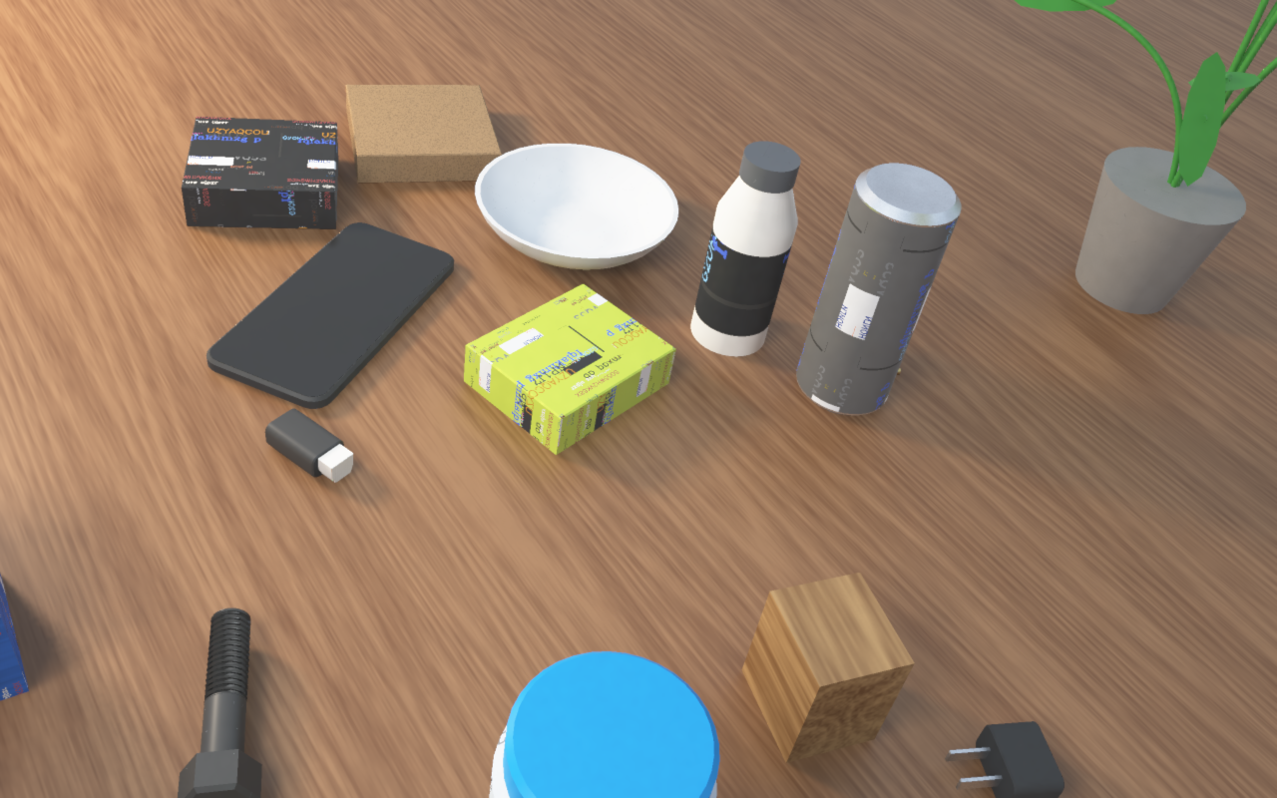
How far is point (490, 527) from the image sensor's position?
1.781 ft

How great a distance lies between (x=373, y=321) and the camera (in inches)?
24.65

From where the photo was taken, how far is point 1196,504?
2.053 feet

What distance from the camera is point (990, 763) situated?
47.9 centimetres

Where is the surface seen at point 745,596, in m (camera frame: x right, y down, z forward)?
(0.050, 0.092, 0.534)

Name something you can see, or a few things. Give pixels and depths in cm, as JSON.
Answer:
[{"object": "box", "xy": [261, 174], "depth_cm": 67.8}]

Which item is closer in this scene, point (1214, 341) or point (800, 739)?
point (800, 739)

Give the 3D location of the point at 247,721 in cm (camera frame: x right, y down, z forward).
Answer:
(-15.4, 12.7, 45.3)

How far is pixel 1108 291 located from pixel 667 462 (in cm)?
34.7

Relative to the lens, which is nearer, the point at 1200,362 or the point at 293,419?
the point at 293,419

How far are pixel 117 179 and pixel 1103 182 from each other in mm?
612

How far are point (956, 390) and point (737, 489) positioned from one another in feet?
0.545

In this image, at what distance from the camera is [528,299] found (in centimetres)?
67.3

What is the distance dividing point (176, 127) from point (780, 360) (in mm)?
425

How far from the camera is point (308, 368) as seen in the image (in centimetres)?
59.2

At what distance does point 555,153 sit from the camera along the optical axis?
0.749 meters

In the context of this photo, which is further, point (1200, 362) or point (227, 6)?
point (227, 6)

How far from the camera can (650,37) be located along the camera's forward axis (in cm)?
95.0
